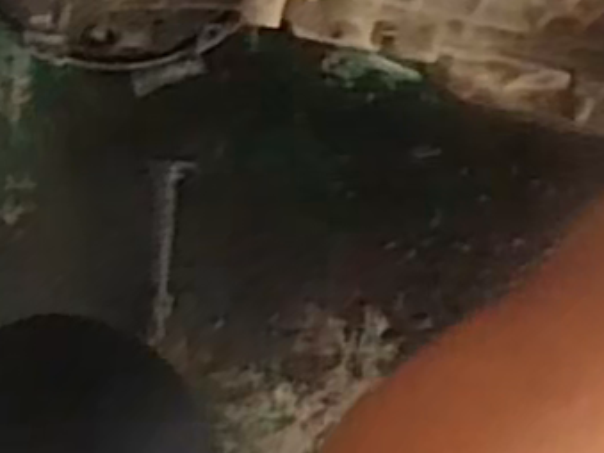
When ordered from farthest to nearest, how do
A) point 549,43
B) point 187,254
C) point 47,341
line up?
point 187,254 > point 549,43 > point 47,341

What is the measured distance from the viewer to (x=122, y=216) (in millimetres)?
860

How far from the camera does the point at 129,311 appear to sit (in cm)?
86.3

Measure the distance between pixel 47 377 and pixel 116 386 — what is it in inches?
1.46

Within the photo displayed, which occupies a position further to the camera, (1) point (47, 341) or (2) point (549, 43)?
(2) point (549, 43)

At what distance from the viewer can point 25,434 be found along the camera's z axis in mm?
469

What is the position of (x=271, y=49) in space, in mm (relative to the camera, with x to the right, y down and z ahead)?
(-22, -127, 866)

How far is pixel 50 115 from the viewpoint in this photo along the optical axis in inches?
33.68

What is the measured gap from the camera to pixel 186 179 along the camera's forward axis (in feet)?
2.777

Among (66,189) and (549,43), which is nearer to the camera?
(549,43)

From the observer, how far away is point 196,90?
0.862 m

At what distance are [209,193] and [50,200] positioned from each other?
0.373 ft

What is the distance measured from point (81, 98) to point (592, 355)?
0.687 m

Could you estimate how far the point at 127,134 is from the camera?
85.8 centimetres

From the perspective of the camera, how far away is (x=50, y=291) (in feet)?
2.790

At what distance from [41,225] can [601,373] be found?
68.9 cm

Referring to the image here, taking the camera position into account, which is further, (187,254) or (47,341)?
(187,254)

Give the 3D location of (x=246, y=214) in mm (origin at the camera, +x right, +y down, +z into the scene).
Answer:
(-40, -8, 871)

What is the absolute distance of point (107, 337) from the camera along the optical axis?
19.70 inches

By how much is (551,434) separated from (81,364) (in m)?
0.316

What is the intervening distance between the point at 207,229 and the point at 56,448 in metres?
0.393

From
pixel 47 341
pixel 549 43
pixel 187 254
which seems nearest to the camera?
pixel 47 341

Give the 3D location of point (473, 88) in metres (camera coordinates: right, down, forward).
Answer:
(0.108, -0.088, 0.778)
